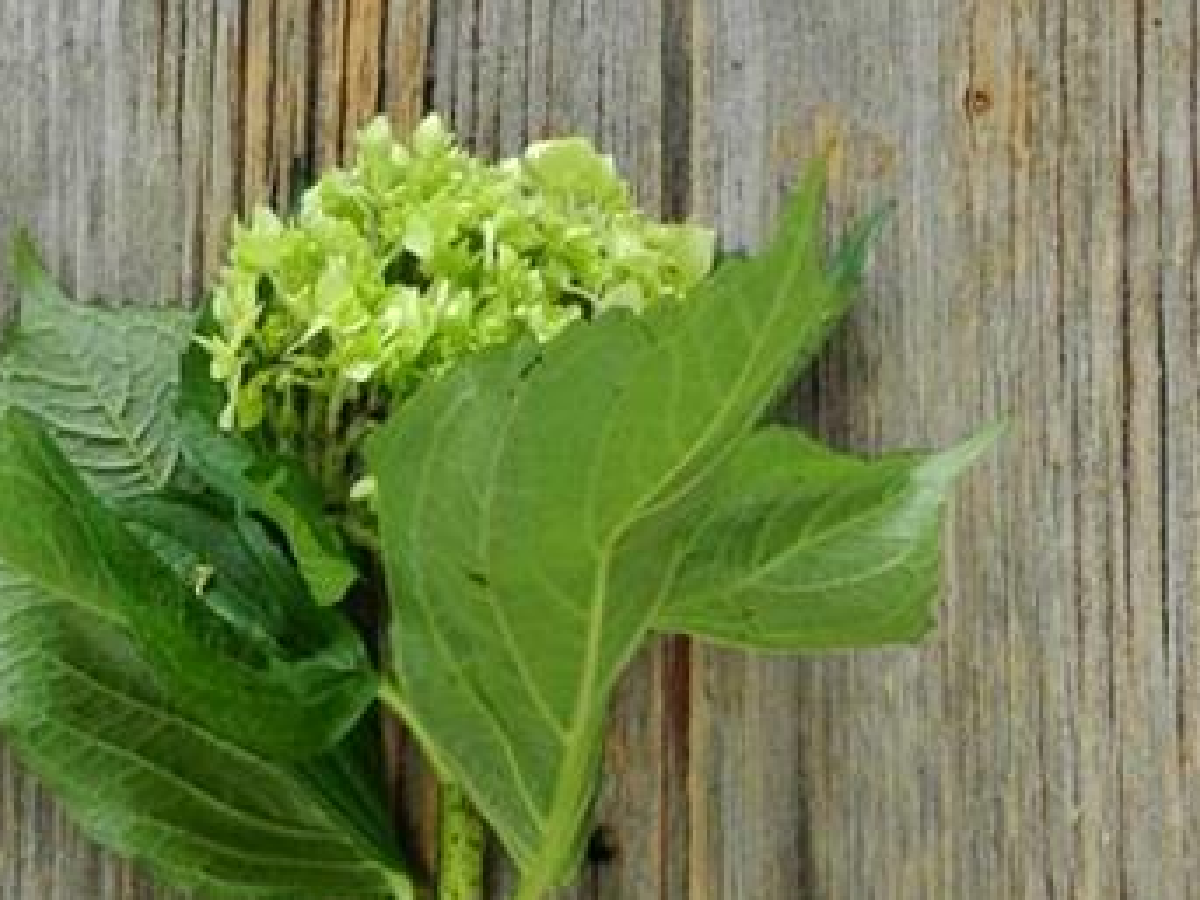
How wide is the green leaf near [617, 527], for grasping purposes?
The true width of the green leaf near [617, 527] is 88mm.
longest dimension the green hydrangea bloom
Lengthwise, the green hydrangea bloom comes in at around 98mm.
